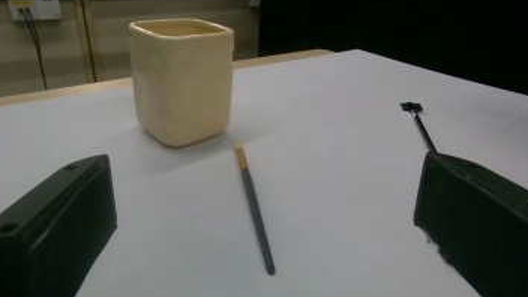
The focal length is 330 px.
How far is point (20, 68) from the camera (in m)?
1.26
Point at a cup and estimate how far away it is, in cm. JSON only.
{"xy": [182, 80], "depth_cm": 28.8}
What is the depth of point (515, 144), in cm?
37.3
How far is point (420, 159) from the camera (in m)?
0.34
